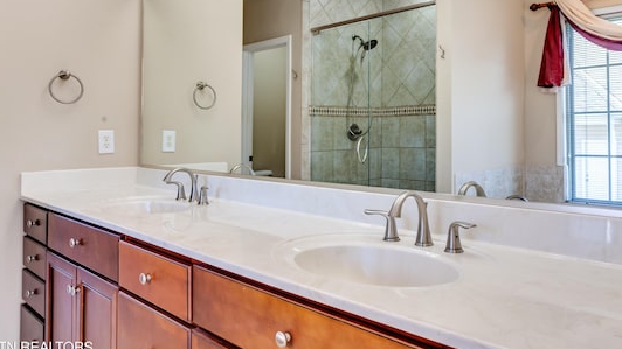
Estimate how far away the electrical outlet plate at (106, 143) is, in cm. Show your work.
Opposite edges: (106, 129), (106, 154)
Physical span ≈ 12.9 cm
Span in pixels = 154 - 129 = 25 px
Focal length ≈ 440 px
Depth = focal length * physical span / span in pixels = 440 * 12.9 / 25 = 227.0 cm
